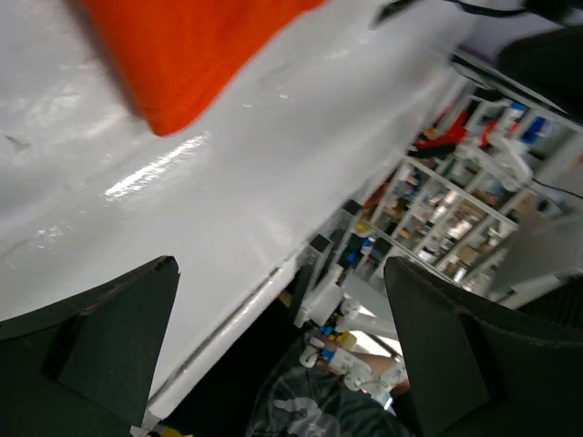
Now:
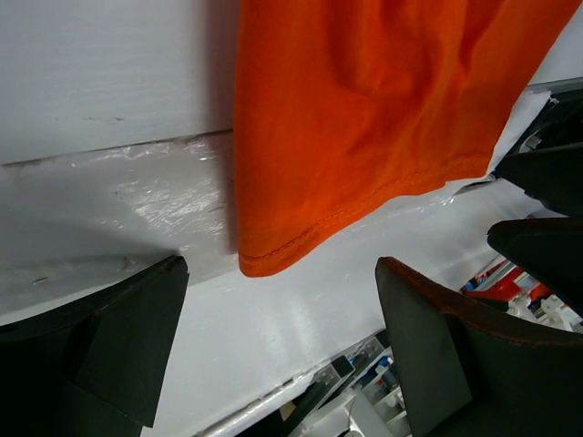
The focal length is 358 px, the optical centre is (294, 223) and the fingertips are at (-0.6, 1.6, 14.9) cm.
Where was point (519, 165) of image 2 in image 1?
out of view
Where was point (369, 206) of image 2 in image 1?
[268, 28]
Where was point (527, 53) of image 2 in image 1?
out of view
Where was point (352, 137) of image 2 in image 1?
out of view
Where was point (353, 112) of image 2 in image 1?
out of view
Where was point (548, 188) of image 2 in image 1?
out of view
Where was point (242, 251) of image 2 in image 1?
[145, 107]
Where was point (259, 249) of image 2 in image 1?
[158, 97]
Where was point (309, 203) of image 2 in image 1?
[193, 34]
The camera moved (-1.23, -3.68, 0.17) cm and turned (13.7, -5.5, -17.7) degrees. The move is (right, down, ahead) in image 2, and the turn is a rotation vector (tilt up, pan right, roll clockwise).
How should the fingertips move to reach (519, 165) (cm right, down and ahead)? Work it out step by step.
Same point in image 1: out of view, so can't triangulate
Depth by eye: about 22.1 cm
Right of the camera: about 14.1 cm
Down from the camera: about -3.7 cm
From the fingertips = (right, down, depth) - fingertips = (14.1, -3.7, 22.1) - (-0.6, 1.6, 14.9) = (14.7, -5.3, 7.2) cm
Is that point where the fingertips would close? no
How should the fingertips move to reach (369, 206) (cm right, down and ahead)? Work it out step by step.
Same point in image 1: (268, 28)
Lens distortion: small
Without the rotation = (268, 28) rotated by (-13.7, 5.5, 17.7) degrees = (346, 132)
Disparity in y = 132 - 206 = -74 px
Pixels from centre = 132 - 223 = -91 px
Depth = (focal length * move down - pixels from centre * move ahead) / disparity = (358 * (-3.68) - (-91) * 0.17) / (-74) = (-1317.44 - (-15.47)) / (-74) = -1301.97 / (-74) = 17.6 cm
Right of the camera = (x - centre x) * depth / focal length = (369 - 294) * 17.6 / 358 = 3.7 cm
Down from the camera = (y - centre y) * depth / focal length = (206 - 223) * 17.6 / 358 = -0.8 cm
From the fingertips = (right, down, depth) - fingertips = (3.7, -0.8, 17.6) - (-0.6, 1.6, 14.9) = (4.3, -2.4, 2.7) cm
Is that point where the fingertips would close? no
